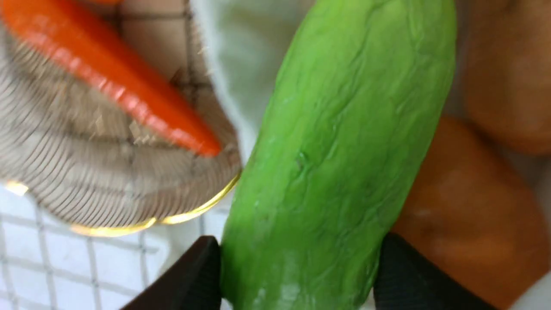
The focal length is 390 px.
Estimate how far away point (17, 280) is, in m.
0.297
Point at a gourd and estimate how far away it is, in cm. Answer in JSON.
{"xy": [344, 163], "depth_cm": 8.8}
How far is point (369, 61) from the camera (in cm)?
8.4
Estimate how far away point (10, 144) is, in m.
0.274
